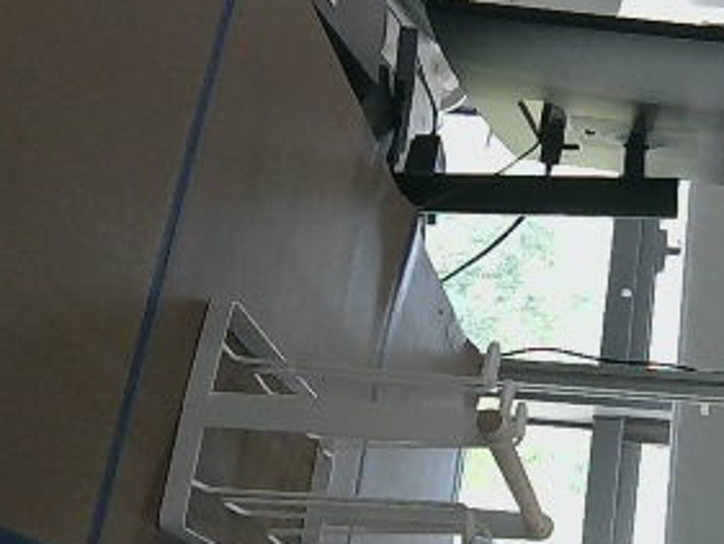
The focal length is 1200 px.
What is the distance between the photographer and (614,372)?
1.34 metres

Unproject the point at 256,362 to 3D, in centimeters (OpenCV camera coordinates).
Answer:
(-6.1, 5.3, 70.9)

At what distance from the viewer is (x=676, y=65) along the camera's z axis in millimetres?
971

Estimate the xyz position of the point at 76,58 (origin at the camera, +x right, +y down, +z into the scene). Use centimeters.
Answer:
(-12.1, -9.1, 54.3)

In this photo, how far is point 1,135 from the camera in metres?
0.49

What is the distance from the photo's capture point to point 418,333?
3.695ft

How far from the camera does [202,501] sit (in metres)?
0.68

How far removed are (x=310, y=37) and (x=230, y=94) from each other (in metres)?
0.14

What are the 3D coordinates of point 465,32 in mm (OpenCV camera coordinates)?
(85, -196, 995)

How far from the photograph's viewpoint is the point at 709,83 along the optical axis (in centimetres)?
99.5

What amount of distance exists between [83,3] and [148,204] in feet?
0.35

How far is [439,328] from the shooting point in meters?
1.20

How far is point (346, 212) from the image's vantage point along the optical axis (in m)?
0.91

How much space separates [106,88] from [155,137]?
5.0cm

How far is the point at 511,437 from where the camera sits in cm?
62.8

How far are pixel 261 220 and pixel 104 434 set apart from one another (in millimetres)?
211

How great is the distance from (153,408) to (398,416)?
0.13 metres
